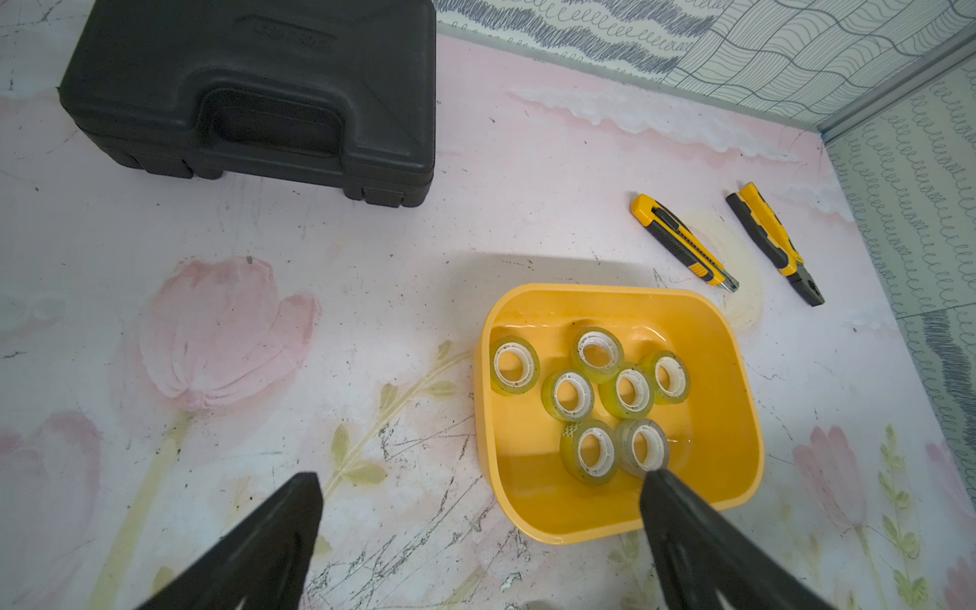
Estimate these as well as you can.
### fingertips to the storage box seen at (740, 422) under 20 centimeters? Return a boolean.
false

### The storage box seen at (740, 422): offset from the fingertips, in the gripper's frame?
right by 22.7 centimeters, then down by 13.9 centimeters, then forward by 15.9 centimeters

